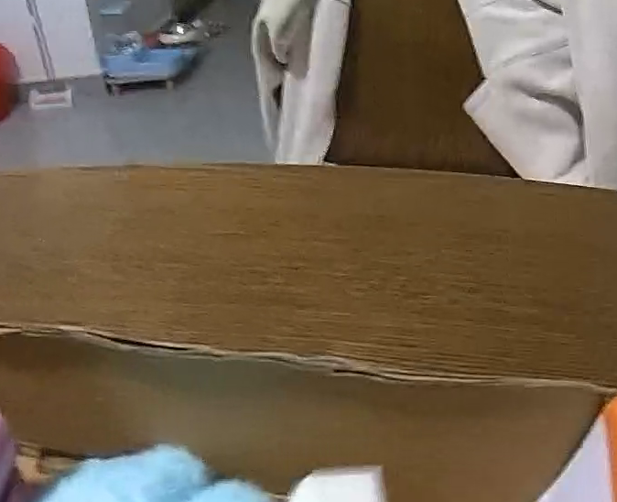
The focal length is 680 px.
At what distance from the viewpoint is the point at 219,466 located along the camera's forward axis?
20.3 centimetres

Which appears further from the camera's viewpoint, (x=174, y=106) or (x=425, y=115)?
(x=174, y=106)

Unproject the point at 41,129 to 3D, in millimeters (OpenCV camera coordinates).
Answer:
(-1023, -501, 2482)

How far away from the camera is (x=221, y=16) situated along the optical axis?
3474 millimetres

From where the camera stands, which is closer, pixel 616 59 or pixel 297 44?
pixel 616 59

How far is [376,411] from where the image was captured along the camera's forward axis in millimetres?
175

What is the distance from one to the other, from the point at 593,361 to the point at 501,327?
4.3cm

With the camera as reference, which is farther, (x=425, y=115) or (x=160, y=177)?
(x=425, y=115)

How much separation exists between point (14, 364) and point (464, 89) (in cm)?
75.8

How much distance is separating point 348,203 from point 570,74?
0.529m

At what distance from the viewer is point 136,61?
2.650 m

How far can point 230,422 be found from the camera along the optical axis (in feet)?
0.626

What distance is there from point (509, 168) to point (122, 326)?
2.285 ft

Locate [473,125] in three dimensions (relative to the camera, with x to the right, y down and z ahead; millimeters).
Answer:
(216, -171, 875)

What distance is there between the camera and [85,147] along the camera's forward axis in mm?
2294

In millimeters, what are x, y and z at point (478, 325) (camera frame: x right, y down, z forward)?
(73, 31, 286)

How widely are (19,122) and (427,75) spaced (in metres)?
2.182

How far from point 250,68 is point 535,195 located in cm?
252.1

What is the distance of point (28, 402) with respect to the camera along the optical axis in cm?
21.1

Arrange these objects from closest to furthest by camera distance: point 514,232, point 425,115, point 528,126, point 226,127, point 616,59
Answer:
point 514,232 → point 616,59 → point 528,126 → point 425,115 → point 226,127

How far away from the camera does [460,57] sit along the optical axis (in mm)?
839

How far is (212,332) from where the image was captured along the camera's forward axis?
295 mm

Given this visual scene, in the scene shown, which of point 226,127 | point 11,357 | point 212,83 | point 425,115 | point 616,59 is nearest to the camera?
point 11,357
